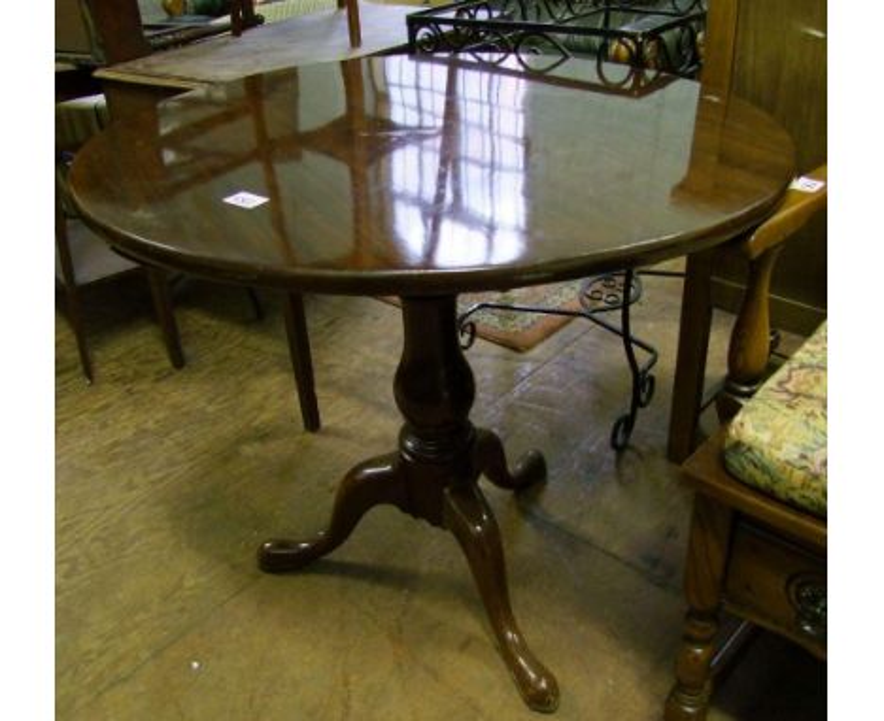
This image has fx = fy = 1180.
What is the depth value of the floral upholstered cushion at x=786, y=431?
The floral upholstered cushion at x=786, y=431 sits about 137.4 cm away.
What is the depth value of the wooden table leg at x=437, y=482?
The wooden table leg at x=437, y=482 sits about 172.5 cm away.
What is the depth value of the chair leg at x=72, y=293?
The chair leg at x=72, y=293 sits about 225.0 cm away.
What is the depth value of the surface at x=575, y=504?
The surface at x=575, y=504 sits about 192.6 cm away.
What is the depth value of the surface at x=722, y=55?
The surface at x=722, y=55 sits about 176.9 cm away.
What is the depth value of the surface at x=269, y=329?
The surface at x=269, y=329 sits about 249.4 cm away.
